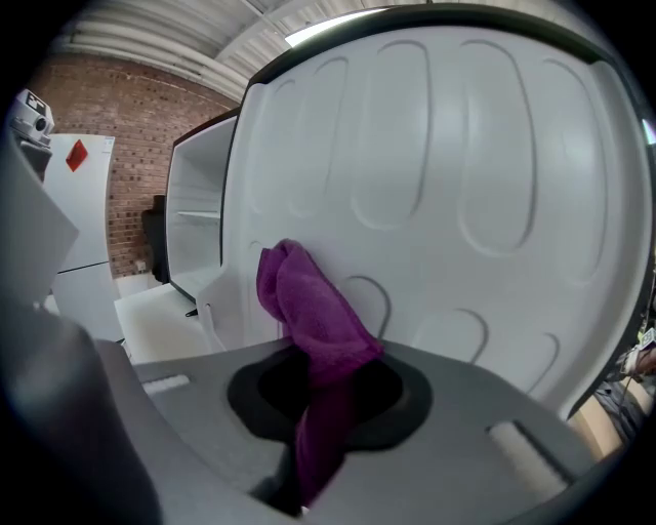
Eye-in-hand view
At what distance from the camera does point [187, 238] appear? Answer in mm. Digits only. 397
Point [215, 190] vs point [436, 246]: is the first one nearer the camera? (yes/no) No.
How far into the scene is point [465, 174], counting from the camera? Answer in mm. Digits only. 52
